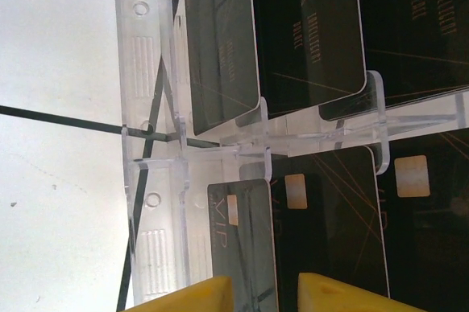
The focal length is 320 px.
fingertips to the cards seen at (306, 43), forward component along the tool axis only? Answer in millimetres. 33mm
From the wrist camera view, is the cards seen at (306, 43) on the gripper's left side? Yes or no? no
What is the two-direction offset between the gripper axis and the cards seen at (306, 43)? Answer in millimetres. 12mm to the right; 65mm up
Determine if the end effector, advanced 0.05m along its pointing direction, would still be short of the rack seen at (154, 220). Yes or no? yes
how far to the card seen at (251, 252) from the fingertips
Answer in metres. 0.020m
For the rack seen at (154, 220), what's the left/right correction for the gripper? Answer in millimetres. 54mm to the left
